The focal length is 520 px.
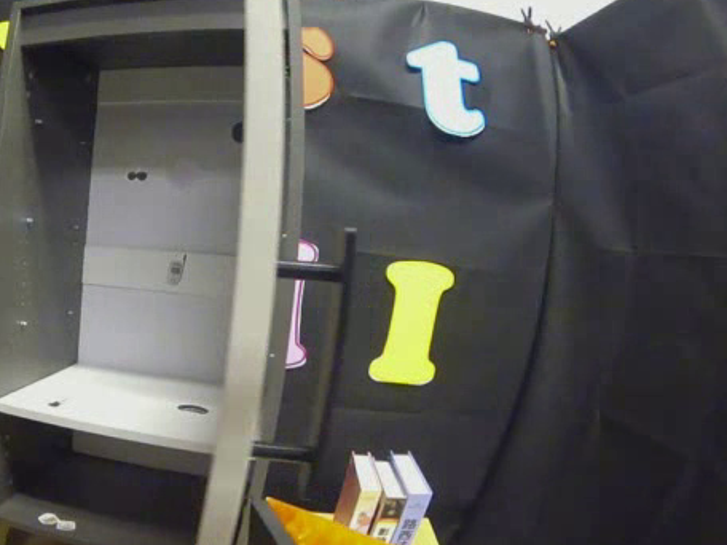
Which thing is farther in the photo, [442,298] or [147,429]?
[442,298]

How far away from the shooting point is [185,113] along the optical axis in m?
0.778

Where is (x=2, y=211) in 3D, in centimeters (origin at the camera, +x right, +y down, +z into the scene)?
(-41.7, -8.9, 48.8)

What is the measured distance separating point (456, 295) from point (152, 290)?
0.642 meters

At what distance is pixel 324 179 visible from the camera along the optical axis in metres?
1.039

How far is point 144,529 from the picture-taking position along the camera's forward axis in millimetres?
568

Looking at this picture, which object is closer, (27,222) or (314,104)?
(27,222)

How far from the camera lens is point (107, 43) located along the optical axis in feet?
1.832

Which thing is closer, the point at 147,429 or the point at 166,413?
the point at 147,429

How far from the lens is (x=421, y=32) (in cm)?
109.1

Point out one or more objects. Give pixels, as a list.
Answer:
- cabinet door (244, 333)

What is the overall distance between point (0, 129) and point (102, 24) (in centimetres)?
20.7

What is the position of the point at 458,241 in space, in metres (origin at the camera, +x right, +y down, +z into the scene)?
(0.210, -0.073, 1.104)

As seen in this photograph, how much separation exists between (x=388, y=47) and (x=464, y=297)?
2.055 ft

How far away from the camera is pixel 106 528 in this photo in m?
0.543

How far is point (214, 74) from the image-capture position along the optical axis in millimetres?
789

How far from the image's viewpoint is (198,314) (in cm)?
76.5

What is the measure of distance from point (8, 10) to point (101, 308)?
0.885 metres
